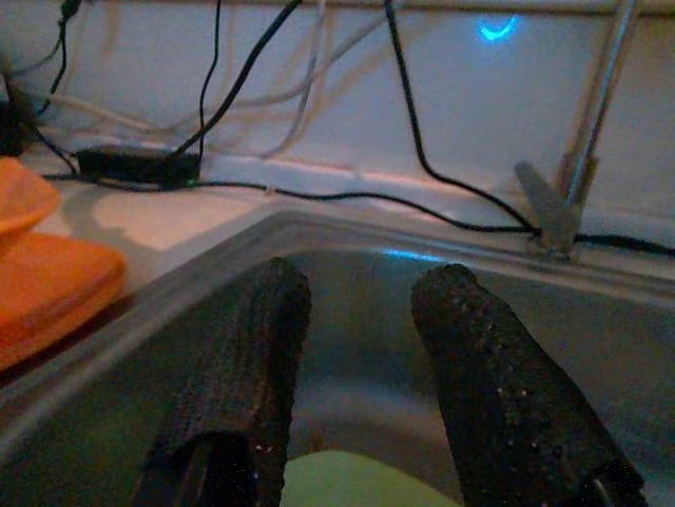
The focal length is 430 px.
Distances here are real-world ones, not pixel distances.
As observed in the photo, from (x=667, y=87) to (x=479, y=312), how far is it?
39.8cm

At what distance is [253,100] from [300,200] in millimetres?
120

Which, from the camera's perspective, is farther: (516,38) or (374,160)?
(374,160)

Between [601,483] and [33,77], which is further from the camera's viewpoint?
[33,77]

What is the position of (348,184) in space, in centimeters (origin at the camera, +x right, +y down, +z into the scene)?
(1.3, -7.0, 47.0)

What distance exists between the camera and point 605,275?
35.0 cm

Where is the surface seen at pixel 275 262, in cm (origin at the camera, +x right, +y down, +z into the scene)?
(-1.5, 0.4, 10.0)

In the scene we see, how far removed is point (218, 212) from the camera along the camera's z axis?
1.412 feet

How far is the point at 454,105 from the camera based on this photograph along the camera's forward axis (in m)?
0.40

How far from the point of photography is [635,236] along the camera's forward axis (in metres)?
0.40

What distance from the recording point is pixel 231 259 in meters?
0.34

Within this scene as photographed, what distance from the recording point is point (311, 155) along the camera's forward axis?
1.568 feet

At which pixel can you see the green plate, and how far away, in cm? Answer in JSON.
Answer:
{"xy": [348, 481], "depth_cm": 32.6}

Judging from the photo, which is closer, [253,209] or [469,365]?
[469,365]

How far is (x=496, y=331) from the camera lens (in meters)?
0.07

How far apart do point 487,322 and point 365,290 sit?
0.31 metres

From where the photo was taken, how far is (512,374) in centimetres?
6.4

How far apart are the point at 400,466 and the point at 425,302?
1.043 ft
